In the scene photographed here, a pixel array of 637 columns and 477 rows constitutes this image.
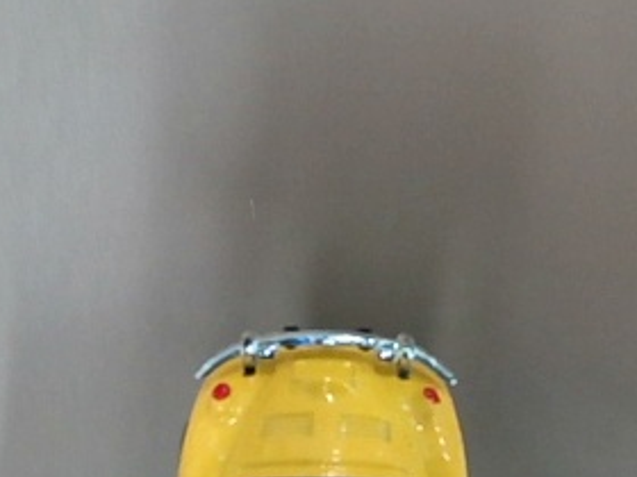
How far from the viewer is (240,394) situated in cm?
14.5

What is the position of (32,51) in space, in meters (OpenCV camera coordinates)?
(-0.096, -0.063, 0.306)

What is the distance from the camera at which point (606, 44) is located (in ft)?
1.112

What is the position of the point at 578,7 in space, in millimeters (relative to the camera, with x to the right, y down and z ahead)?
(99, -87, 334)

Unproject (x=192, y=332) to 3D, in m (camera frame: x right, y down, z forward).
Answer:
(-0.047, 0.036, 0.335)

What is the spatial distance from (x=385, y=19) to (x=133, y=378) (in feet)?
0.534

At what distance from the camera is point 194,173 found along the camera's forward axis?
32.3 cm

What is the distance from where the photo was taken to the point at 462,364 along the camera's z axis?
35.7 cm

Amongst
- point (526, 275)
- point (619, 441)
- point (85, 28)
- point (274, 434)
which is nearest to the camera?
point (274, 434)

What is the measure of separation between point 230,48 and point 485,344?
15.3 centimetres

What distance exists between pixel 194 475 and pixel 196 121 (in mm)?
195

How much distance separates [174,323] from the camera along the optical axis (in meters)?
0.334

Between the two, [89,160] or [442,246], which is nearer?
[89,160]

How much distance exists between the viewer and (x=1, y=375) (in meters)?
0.327

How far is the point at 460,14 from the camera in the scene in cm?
32.7

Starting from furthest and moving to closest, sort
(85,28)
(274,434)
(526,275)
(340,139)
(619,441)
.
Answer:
(619,441)
(526,275)
(340,139)
(85,28)
(274,434)

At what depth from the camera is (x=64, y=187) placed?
0.317 m

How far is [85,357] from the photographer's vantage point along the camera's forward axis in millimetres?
331

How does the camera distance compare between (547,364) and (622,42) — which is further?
(547,364)

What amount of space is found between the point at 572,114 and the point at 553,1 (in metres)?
0.043

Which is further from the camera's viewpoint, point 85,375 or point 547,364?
point 547,364

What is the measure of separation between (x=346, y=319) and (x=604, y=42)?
0.479ft

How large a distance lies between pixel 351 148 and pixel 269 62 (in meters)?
0.043
